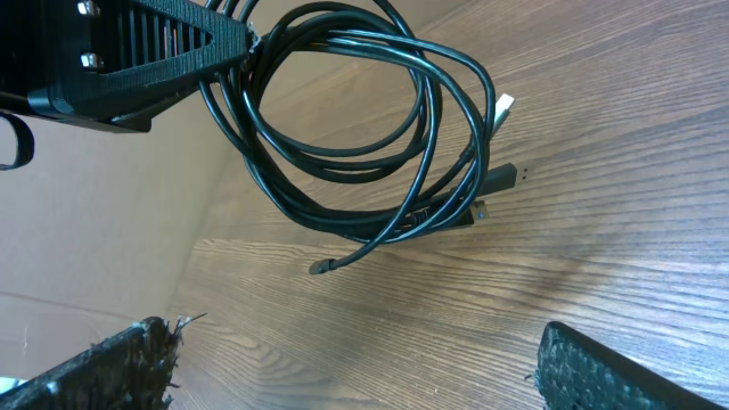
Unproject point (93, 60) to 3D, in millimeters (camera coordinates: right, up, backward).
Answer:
(-109, 58, -150)

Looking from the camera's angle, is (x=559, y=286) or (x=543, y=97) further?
(x=543, y=97)

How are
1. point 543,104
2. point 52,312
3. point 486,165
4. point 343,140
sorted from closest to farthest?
point 486,165 → point 543,104 → point 343,140 → point 52,312

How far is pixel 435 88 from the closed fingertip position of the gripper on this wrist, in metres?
0.133

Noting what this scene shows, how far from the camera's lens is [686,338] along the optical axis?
0.236 meters

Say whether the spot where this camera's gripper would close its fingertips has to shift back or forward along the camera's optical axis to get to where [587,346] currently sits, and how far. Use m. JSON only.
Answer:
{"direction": "back", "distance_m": 0.019}

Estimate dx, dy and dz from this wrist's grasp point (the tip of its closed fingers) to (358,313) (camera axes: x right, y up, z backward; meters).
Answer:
(-0.004, -0.099, -0.354)

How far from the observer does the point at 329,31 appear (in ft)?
0.600

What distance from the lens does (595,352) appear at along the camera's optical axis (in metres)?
0.074

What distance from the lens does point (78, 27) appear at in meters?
0.148

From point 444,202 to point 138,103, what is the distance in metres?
0.148

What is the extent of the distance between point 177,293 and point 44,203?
1.092 ft

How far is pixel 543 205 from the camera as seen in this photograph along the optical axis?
0.337 meters

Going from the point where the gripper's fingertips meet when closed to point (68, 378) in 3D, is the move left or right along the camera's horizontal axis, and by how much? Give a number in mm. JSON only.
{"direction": "left", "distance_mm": 51}

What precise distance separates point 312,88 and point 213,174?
0.393 meters

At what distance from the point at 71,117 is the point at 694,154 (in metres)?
0.389

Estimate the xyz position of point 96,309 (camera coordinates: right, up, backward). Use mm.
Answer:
(-585, -233, -809)

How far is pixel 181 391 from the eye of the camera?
0.692 m

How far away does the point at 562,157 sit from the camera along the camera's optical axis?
343 millimetres

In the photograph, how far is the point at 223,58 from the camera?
16.4cm

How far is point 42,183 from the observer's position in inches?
29.61

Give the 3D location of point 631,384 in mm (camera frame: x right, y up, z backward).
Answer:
(46, -31, -63)

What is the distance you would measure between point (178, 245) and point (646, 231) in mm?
949

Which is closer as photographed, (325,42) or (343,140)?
(325,42)

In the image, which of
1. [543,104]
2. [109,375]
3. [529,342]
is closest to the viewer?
[109,375]

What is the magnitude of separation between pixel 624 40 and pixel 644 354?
0.279 metres
